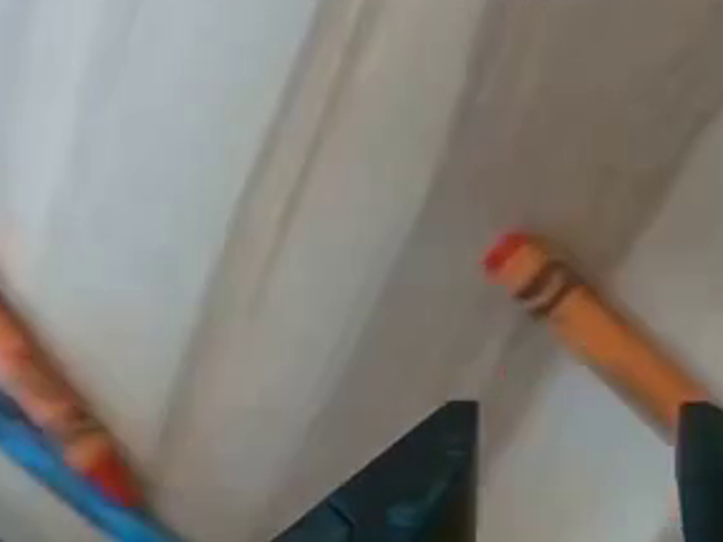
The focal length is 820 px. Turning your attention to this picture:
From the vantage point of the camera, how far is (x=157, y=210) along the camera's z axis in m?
0.174

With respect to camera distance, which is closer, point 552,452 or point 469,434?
point 469,434

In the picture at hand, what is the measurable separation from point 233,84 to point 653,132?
7.7 centimetres

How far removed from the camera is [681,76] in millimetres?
122

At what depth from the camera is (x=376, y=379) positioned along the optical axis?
16.2 centimetres

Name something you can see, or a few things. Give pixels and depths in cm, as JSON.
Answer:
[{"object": "orange crayon", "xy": [588, 328], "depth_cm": 13.8}]

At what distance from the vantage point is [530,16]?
13.0 centimetres

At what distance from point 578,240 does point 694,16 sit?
0.040 m

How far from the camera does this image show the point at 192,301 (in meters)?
0.176

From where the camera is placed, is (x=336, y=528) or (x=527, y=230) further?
(x=527, y=230)

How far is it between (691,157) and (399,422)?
76 millimetres

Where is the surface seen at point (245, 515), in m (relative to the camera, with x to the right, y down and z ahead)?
(-0.025, 0.054, 0.187)

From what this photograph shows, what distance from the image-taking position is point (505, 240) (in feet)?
0.466

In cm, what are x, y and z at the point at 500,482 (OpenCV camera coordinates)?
(2.7, 4.1, 15.6)

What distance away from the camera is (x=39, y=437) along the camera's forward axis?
7.97 inches

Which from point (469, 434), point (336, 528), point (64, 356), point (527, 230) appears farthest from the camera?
point (64, 356)

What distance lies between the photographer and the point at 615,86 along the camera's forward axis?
0.416 feet

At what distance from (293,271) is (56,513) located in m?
0.097
